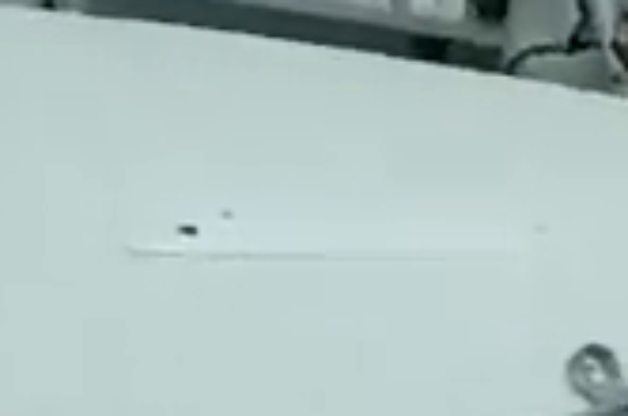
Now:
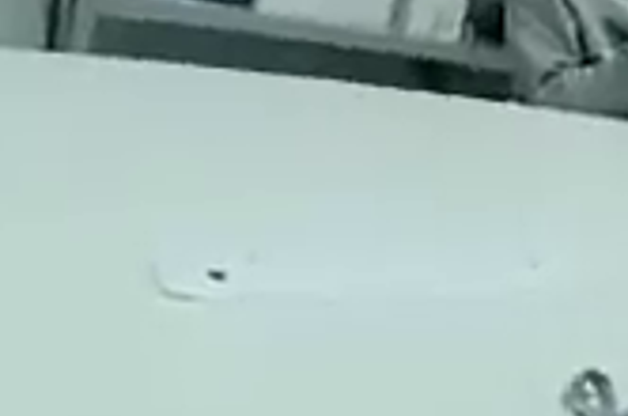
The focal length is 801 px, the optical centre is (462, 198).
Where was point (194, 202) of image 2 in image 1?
[174, 159]
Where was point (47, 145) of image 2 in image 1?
[23, 99]
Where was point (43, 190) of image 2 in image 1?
[14, 143]
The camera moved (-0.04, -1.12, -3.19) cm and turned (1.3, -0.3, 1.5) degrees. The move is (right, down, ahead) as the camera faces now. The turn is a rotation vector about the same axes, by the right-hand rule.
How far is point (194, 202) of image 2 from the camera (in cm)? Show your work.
Same point in image 1: (174, 159)
Lens distortion: too large to triangulate
Depth by eye ≈ 49.1 cm
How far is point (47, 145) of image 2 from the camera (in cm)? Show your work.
Same point in image 1: (23, 99)
Lens distortion: too large to triangulate
Depth by eye ≈ 52.5 cm
